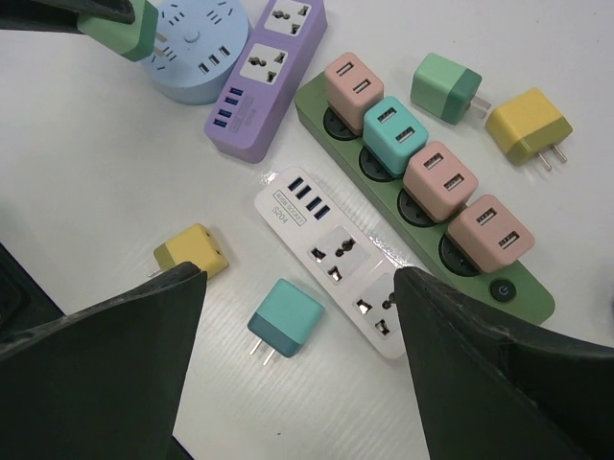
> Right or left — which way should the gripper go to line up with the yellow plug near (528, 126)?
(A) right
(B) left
A
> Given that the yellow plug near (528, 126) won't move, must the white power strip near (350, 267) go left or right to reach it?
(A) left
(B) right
B
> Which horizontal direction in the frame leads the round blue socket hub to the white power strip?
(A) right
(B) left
A
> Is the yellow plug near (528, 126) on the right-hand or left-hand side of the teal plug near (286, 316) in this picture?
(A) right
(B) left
A
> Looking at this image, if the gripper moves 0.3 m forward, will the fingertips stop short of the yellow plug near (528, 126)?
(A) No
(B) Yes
A
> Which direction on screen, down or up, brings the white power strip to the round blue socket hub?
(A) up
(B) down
A
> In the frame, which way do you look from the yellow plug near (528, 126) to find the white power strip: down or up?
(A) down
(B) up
A
